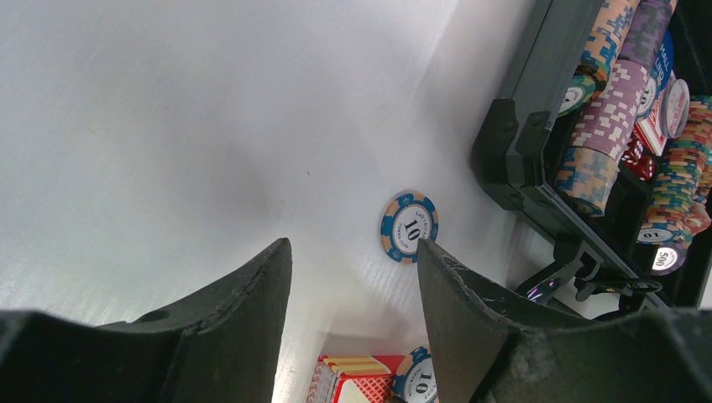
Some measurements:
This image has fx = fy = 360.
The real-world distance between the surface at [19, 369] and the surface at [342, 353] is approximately 0.169 m.
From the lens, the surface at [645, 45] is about 0.237 m away.
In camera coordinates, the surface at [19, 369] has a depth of 0.034 m.
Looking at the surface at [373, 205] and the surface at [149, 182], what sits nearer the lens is the surface at [149, 182].
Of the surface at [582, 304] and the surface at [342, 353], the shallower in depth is the surface at [342, 353].
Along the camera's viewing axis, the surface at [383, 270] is 0.197 m out.
